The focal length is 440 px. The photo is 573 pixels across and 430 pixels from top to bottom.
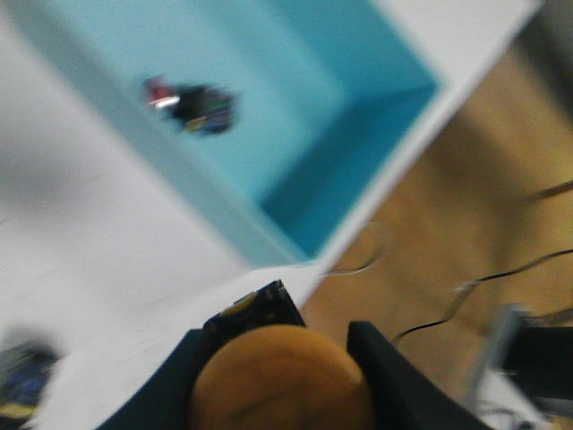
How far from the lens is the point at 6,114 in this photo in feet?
1.06

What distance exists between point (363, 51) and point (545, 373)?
35.8 cm

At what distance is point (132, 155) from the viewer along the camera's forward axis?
1.166ft

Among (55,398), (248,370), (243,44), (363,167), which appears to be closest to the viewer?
(248,370)

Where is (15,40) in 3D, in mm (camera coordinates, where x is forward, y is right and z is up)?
(330, -203, 115)

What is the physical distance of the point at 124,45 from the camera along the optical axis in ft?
1.20

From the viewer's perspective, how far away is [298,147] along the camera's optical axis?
42.4 cm

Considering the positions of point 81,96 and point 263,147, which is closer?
point 81,96

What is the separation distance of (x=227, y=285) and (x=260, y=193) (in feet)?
0.28

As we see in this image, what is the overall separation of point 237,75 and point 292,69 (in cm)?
5.9

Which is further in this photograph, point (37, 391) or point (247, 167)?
point (247, 167)

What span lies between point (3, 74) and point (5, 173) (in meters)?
0.07

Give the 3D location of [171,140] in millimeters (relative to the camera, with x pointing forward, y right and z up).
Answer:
(286, -75, 36)

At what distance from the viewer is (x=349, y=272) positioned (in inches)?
42.90

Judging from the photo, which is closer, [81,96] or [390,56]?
[81,96]

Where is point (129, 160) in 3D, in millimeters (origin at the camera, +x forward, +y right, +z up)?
(354, -126, 28)

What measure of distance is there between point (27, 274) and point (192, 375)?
0.28 metres

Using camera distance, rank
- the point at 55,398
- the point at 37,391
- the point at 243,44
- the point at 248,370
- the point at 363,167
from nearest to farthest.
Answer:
the point at 248,370, the point at 37,391, the point at 55,398, the point at 363,167, the point at 243,44

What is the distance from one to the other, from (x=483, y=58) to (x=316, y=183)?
0.33 meters

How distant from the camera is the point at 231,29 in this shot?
0.41 m

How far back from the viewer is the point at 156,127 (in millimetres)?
287

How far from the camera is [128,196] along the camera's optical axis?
34.9 centimetres

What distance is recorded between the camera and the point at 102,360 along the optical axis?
321 mm
